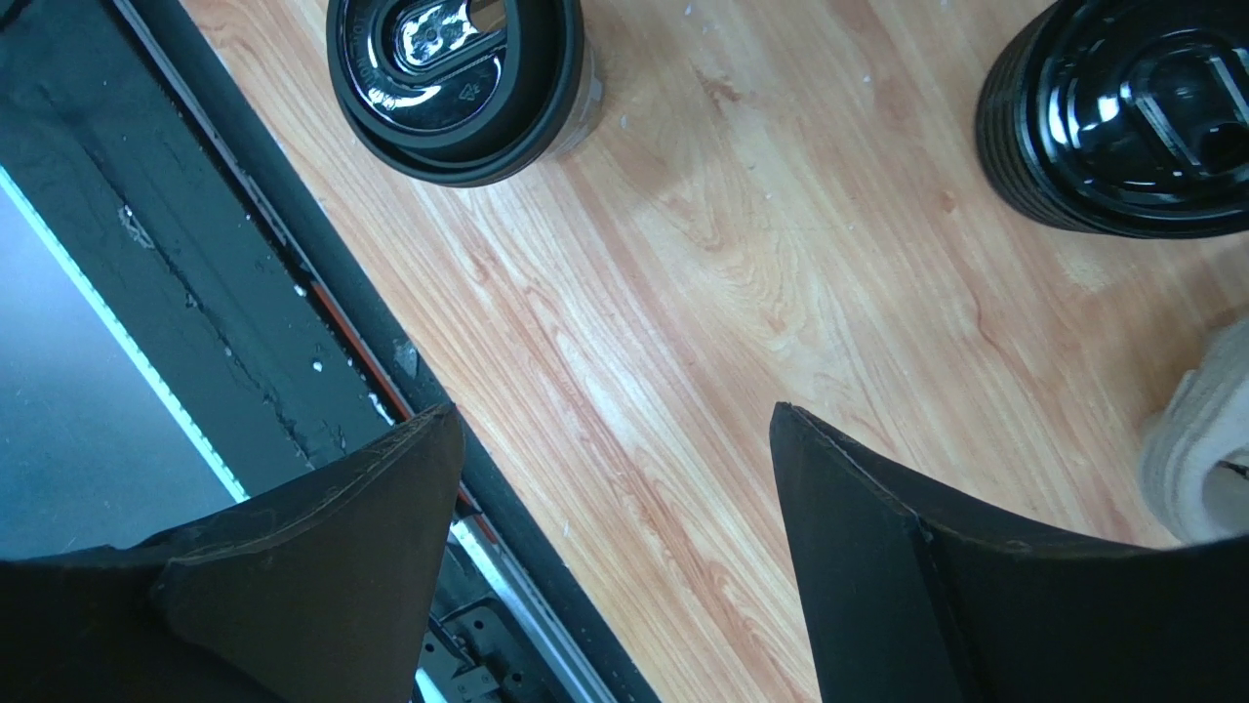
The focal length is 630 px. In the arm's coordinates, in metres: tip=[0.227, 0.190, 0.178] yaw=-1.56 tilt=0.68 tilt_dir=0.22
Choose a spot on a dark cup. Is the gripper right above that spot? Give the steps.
Dark cup: pixel (1112, 113)
Spot straight below the gripper: (675, 309)
Offset right in the picture ≈ 0.144 m
Offset up in the picture ≈ 0.076 m
Picture right, in the arm's axes = (cos(yaw), sin(yaw)) = (cos(-1.56), sin(-1.56)) = (0.011, -1.000)
Picture up, in the arm's axes = (-sin(yaw), cos(yaw)) = (1.000, 0.011)
Move = offset right * picture right + offset up * picture up = 0.144 * (0.011, -1.000) + 0.076 * (1.000, 0.011) = (0.078, -0.143) m
New position = tip + move = (0.227, 0.190) + (0.078, -0.143) = (0.305, 0.047) m
Distance to move = sqrt(0.078^2 + (-0.143)^2) = 0.163 m
Lined up (within 0.02 m)? 0.163 >= 0.02, so no
